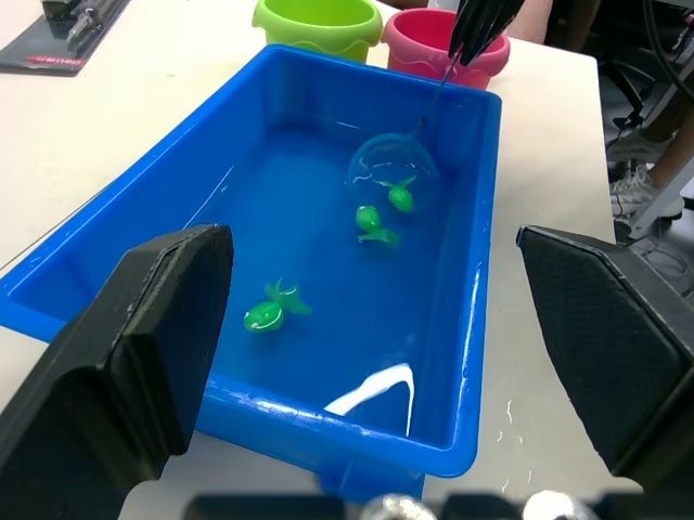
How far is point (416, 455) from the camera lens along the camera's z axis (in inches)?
5.64

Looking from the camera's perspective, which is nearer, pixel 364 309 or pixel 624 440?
pixel 624 440

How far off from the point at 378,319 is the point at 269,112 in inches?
7.98

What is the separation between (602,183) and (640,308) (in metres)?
0.410

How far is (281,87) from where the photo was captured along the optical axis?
13.77 inches

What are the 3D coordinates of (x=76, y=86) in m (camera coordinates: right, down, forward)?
(-0.274, -0.177, 0.431)

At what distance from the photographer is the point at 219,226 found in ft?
0.302

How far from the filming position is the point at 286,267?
0.885 feet

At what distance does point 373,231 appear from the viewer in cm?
29.4

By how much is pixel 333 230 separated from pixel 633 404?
24.4 centimetres

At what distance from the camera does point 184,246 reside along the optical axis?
0.243 ft

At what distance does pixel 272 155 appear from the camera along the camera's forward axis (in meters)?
0.359

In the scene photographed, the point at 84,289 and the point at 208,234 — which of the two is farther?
the point at 84,289

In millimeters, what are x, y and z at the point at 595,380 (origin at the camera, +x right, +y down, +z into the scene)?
(42, 21, 71)

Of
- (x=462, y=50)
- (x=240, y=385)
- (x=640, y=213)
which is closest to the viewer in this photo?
(x=240, y=385)

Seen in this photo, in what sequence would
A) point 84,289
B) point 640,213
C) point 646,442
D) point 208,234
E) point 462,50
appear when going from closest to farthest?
point 646,442 < point 208,234 < point 84,289 < point 462,50 < point 640,213

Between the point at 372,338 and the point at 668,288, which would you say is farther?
the point at 372,338

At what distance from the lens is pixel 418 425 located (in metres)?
0.205

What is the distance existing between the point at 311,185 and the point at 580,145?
1.018 ft

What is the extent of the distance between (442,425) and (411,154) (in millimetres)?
235

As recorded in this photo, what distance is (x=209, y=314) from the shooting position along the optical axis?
8.1 cm

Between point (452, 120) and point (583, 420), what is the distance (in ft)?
0.945

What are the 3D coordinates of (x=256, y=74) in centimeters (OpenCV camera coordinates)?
(-6.5, -13.6, 31.3)
